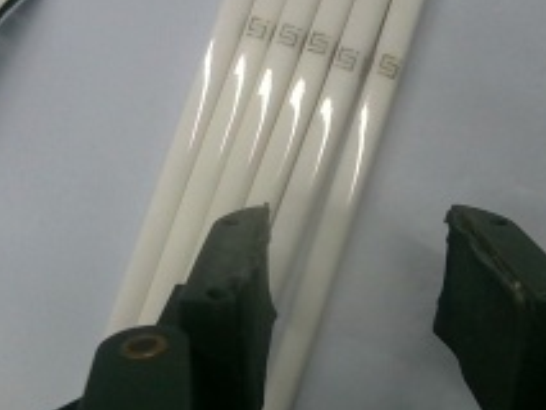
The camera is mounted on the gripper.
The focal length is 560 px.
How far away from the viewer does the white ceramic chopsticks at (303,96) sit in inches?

5.0 inches.

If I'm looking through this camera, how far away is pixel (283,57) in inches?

5.0 inches.

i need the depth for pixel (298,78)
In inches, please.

5.0 inches.

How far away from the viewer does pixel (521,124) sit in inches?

4.8 inches.

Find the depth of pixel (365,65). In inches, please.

5.0 inches.

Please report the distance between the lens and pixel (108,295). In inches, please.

5.0 inches.

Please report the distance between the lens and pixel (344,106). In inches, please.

5.0 inches.

